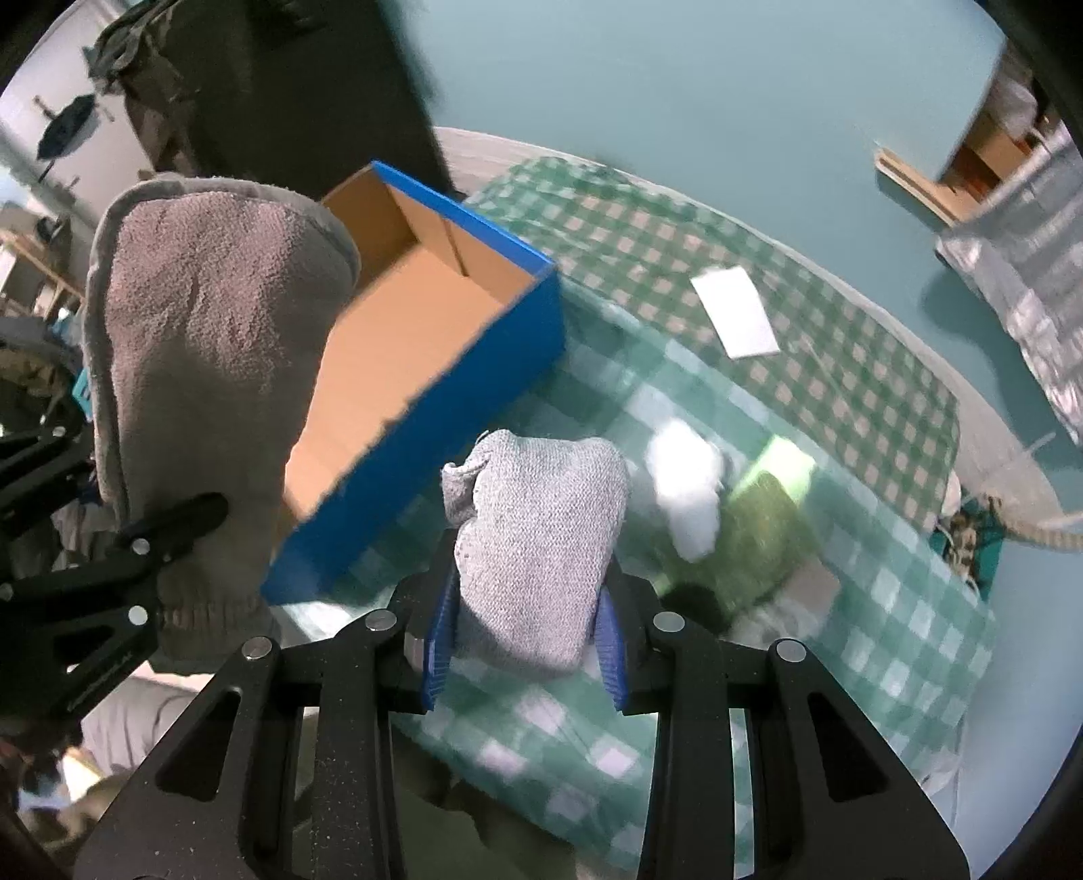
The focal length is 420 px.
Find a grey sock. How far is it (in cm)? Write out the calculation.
Position in the image: (541, 534)
Endpoints: (455, 545), (611, 559)
Size in pixels = √((611 - 455)² + (559 - 545)²) = 157 px
True size ≈ 3.7 cm
Depth = focal length · true size / size in pixels = 420 · 3.7 / 157 = 9.9 cm
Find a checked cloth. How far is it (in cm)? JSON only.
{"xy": [845, 609], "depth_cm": 24.7}
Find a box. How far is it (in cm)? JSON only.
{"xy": [433, 338], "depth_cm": 36.1}
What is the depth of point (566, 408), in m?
0.327
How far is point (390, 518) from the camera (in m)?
0.308
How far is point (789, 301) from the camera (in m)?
0.650
